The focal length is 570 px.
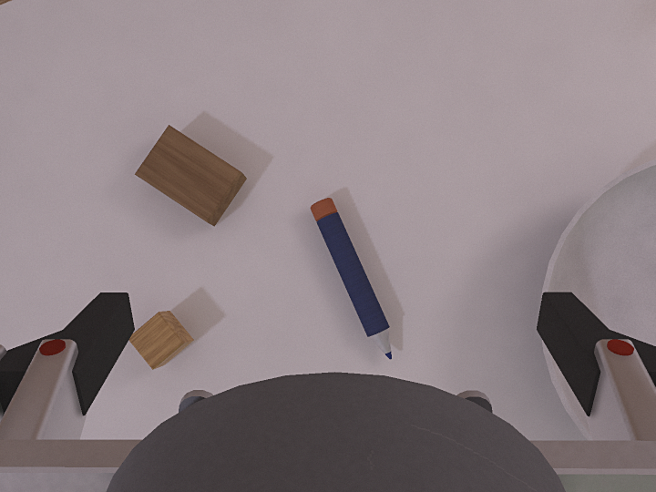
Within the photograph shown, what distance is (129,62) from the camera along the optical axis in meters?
0.372

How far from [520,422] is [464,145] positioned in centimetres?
17.6

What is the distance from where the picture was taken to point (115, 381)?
355 mm

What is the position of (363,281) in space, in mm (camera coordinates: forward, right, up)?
(343, 21, -22)

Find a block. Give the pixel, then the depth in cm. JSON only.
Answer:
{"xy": [191, 175], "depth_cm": 34.4}

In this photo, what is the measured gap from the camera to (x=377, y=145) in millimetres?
364

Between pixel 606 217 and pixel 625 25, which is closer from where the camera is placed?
pixel 606 217

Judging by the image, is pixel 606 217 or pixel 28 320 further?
pixel 28 320

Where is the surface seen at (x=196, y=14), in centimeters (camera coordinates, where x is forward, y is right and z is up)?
(37.4, -8.7, 15.4)

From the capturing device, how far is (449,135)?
14.32 inches

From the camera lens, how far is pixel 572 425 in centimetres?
34.6

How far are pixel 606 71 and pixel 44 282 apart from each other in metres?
0.386

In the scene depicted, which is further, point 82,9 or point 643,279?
point 82,9

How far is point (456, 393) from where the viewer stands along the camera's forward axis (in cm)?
35.0

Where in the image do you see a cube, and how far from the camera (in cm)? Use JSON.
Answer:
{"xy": [160, 339], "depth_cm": 33.2}

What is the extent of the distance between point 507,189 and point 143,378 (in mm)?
259

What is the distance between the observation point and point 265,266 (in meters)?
0.359

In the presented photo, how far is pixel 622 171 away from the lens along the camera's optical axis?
359mm

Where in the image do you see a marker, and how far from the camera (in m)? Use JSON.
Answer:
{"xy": [352, 273], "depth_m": 0.342}

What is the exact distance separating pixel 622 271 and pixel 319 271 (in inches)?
7.40
